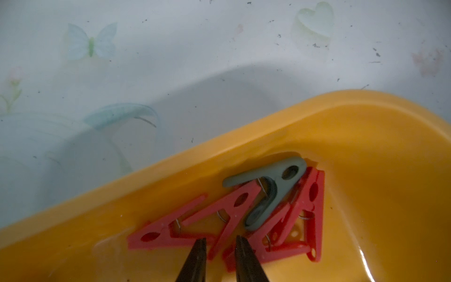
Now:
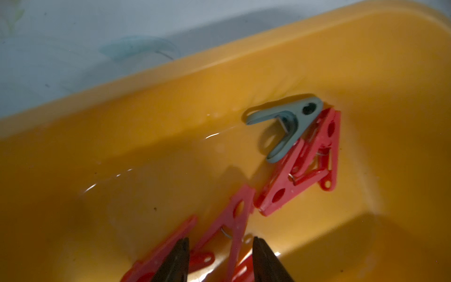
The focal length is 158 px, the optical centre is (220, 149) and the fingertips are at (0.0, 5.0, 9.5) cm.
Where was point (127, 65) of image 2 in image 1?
[108, 132]
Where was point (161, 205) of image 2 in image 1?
[134, 277]
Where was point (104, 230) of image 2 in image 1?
out of view
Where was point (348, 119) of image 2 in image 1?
[334, 178]
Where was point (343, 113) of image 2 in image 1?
[327, 172]
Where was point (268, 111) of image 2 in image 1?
[245, 177]
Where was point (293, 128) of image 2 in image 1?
[272, 192]
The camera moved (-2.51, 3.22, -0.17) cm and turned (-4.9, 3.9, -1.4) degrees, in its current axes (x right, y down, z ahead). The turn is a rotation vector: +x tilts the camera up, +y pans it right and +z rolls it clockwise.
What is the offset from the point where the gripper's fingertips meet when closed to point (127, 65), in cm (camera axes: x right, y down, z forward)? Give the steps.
In image 1: (108, 132)
Lens distortion: small, but non-square pixels can throw off triangulation
Depth by eye: about 11.2 cm
Right of the camera: about -6.6 cm
Down from the camera: about -5.6 cm
Offset = (right, down, depth) - fingertips = (-6.6, -5.6, 11.2) - (0.0, 5.0, 9.5) = (-6.6, -10.6, 1.7) cm
Would closing now pinch that exact spot? no
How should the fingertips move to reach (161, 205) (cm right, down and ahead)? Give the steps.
In image 1: (134, 277)
Lens distortion: small
With the camera's turn undone = (134, 277) rotated by (4.9, -3.9, 1.4) degrees = (123, 258)
Disparity in y = 258 - 205 = 53 px
Pixels from centre = 258 - 149 = 109 px
Depth = (focal length * move down - pixels from centre * move ahead) / disparity = (158 * 3.22 - 109 * (-0.17)) / 53 = (508.76 - (-18.53)) / 53 = 527.29 / 53 = 9.9 cm
Right of the camera: about -3.8 cm
Down from the camera: about 3.3 cm
Offset = (right, down, depth) - fingertips = (-3.8, 3.3, 9.9) - (0.0, 5.0, 9.5) = (-3.8, -1.7, 0.4) cm
Would closing now pinch that exact spot? maybe
